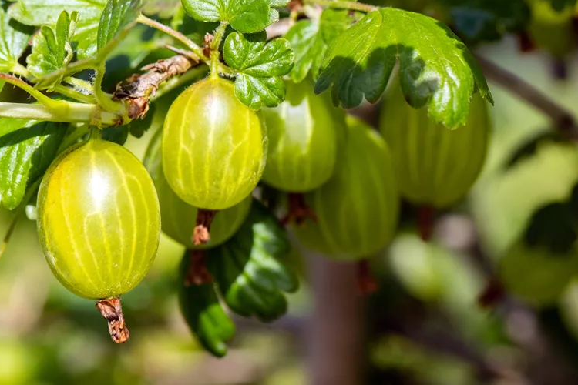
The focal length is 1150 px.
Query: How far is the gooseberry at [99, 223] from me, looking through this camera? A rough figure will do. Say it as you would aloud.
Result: Sixteen centimetres
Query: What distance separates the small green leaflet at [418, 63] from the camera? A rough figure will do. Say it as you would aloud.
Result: Seventeen centimetres
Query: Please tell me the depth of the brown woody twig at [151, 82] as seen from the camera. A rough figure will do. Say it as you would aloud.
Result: Seventeen centimetres
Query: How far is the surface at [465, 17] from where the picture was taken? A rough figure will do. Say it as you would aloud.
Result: Twenty-one centimetres
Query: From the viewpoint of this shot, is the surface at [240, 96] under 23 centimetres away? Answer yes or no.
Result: Yes
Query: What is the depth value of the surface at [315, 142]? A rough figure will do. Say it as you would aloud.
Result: Eighteen centimetres
